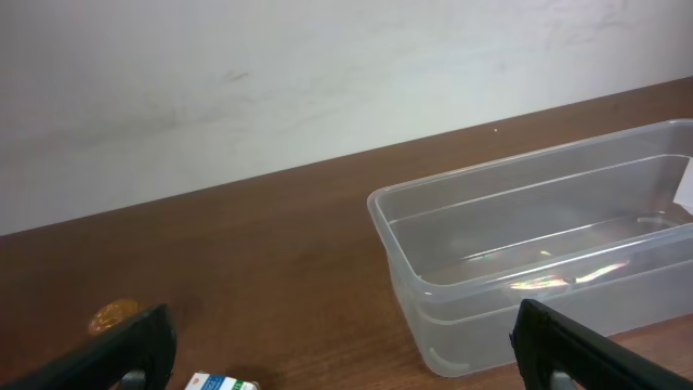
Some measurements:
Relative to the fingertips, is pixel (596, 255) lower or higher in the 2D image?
Higher.

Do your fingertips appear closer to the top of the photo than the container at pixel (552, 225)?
No.

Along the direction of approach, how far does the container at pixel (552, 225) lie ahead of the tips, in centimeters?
21.7 cm.

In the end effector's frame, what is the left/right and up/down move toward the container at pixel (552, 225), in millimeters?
195 mm right, 100 mm down.

